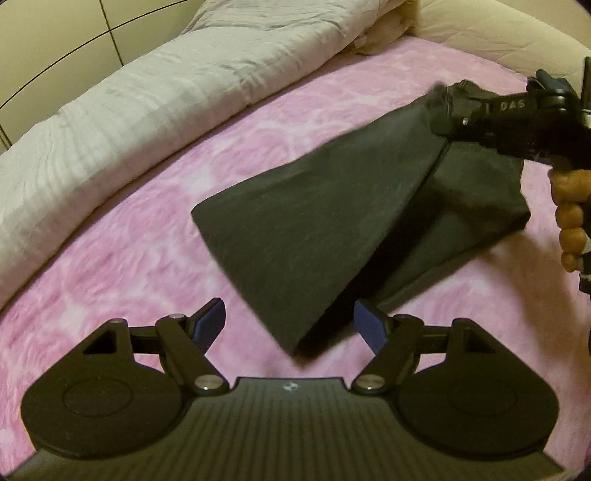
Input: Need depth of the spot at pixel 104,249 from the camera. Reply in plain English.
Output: Maybe 35.8cm.
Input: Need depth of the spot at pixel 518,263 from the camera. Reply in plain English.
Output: Maybe 26.2cm.
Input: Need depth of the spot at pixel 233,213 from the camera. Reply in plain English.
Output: Maybe 33.9cm.
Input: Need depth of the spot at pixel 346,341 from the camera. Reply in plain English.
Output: Maybe 24.6cm.
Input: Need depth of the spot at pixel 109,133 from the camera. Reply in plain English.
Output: Maybe 37.2cm.
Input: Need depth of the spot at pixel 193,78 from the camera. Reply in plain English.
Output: Maybe 43.2cm.
